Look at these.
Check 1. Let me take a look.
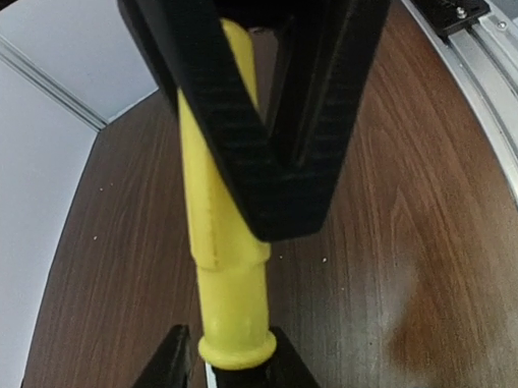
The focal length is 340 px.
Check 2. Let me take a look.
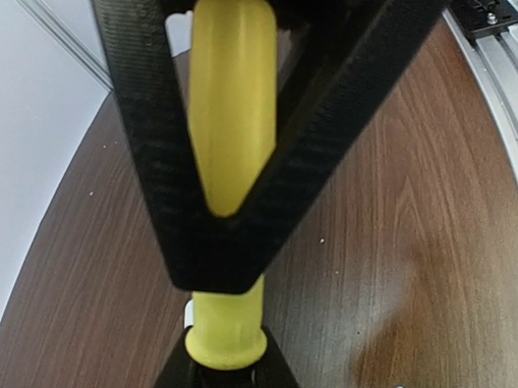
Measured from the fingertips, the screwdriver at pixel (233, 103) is 7.3 centimeters away.
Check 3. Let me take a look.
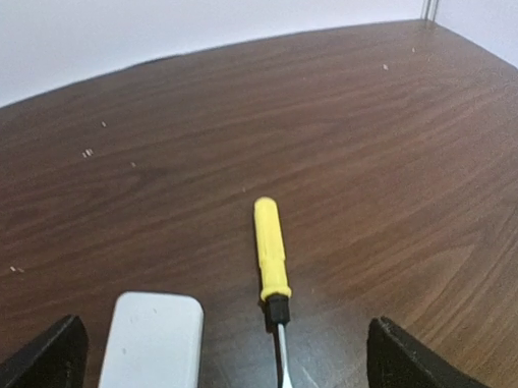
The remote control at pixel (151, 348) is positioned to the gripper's left.
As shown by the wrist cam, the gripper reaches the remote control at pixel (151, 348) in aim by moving down.
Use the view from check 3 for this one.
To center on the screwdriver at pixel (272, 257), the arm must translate right.
